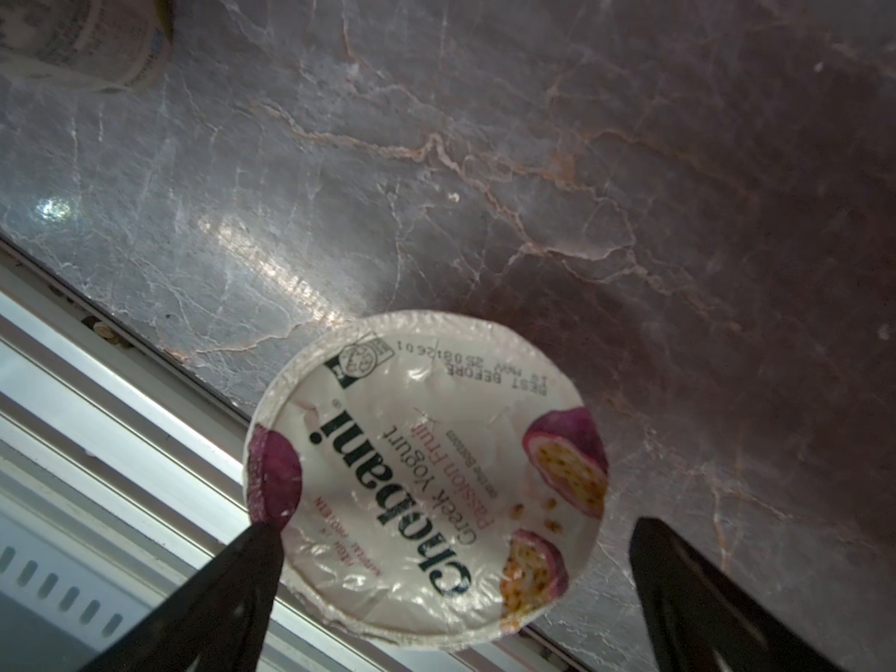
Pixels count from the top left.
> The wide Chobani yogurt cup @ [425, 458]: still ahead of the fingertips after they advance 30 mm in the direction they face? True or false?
false
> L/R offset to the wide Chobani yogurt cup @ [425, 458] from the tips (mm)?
7 mm to the left
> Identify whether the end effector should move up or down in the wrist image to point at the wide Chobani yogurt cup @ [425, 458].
up
